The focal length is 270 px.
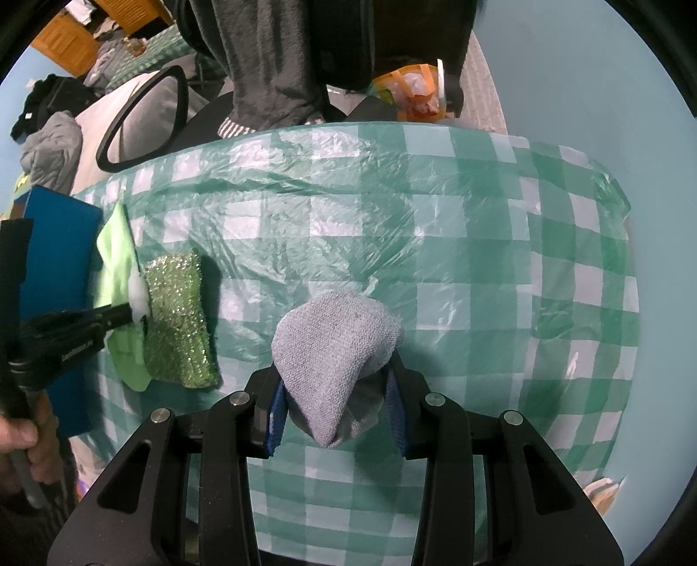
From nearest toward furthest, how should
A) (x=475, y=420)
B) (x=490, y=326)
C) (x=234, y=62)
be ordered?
(x=475, y=420), (x=490, y=326), (x=234, y=62)

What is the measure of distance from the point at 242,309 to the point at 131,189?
205 mm

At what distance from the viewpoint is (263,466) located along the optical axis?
0.552ft

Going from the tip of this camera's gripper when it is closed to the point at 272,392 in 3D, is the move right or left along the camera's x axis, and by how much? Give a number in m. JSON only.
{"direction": "left", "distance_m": 0.023}

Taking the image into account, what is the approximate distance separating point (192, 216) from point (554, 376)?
1.018 feet

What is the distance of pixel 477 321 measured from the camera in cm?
15.4

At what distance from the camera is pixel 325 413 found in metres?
0.081

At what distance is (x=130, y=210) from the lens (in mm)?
217

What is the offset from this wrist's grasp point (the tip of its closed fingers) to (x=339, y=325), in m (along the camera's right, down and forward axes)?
(0.000, -0.022, -0.038)

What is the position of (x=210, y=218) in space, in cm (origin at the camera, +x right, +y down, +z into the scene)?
(-10.1, -5.1, 19.5)

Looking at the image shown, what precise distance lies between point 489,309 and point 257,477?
21.4cm

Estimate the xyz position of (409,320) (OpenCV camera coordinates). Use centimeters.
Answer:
(4.5, 2.4, 16.2)

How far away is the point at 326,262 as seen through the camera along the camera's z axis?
0.175 m

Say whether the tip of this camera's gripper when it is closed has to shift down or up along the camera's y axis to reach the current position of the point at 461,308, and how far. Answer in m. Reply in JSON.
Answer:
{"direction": "up", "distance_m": 0.020}

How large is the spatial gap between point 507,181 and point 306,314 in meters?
0.170

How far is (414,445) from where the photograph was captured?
6.1 centimetres

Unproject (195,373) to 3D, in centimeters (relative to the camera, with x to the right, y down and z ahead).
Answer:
(-10.5, 6.7, 17.2)

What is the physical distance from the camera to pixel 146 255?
20.5 cm

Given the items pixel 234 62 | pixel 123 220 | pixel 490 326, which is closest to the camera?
pixel 490 326

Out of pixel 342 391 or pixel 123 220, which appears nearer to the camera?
pixel 342 391

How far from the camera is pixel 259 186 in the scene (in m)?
0.190

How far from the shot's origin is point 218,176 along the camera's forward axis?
197 millimetres

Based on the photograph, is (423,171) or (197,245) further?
(197,245)

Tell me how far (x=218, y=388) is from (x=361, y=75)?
0.406 m

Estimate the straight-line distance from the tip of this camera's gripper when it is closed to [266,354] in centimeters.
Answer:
6.9

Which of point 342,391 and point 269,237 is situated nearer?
point 342,391

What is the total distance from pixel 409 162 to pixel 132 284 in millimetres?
245
